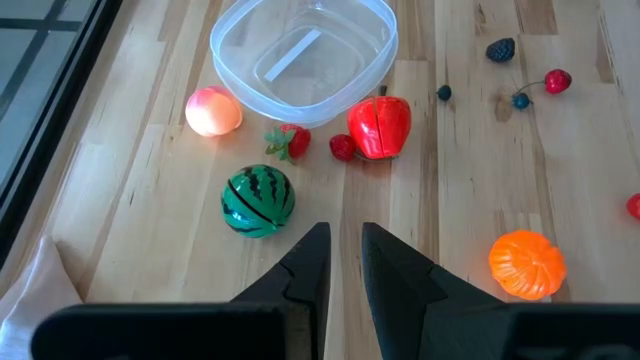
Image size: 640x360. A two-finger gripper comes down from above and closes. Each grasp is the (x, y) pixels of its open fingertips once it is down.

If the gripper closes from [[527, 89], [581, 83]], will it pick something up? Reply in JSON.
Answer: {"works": true}

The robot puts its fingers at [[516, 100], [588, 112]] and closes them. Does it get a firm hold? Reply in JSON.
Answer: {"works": false, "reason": "misses"}

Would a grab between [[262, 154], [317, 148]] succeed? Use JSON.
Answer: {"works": true}

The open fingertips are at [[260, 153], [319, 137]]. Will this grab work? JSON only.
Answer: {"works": true}

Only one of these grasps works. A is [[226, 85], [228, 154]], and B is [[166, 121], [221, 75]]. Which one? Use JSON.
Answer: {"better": "A", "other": "misses"}

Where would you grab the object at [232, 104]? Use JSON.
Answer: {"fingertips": [[214, 156], [223, 86]]}

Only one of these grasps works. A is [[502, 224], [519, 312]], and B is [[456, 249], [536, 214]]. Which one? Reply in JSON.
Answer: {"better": "A", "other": "slips"}

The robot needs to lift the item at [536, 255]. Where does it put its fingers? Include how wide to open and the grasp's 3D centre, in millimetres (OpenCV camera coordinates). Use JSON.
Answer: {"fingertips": [[499, 224], [539, 313]], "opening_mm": 73, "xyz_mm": [160, 68, 262]}

